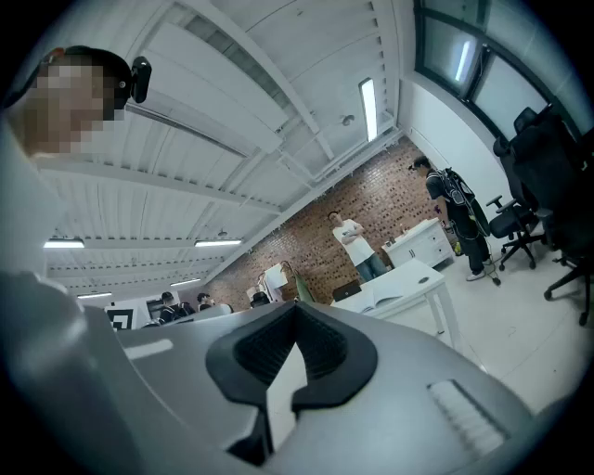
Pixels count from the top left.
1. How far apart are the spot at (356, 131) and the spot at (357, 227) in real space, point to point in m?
1.9 m
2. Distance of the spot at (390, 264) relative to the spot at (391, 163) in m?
2.0 m
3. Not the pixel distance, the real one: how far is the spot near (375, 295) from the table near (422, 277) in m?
0.3 m
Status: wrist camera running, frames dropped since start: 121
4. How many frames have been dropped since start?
121 frames
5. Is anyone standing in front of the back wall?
Yes, a person in a white top is standing there.
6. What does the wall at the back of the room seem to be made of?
It seems to be made of reddish-brown bricks.
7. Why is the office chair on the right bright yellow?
It's black, not yellow.
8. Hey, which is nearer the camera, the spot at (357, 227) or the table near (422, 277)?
The table near (422, 277)
